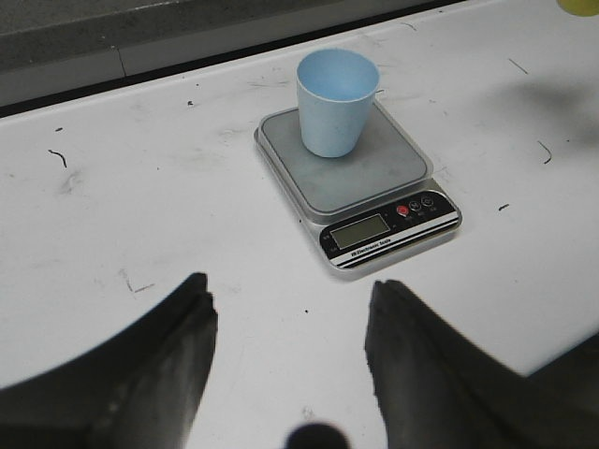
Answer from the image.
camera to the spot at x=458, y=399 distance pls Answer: approx. 8 cm
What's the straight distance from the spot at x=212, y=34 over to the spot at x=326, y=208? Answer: approx. 29 cm
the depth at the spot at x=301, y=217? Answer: approx. 44 cm
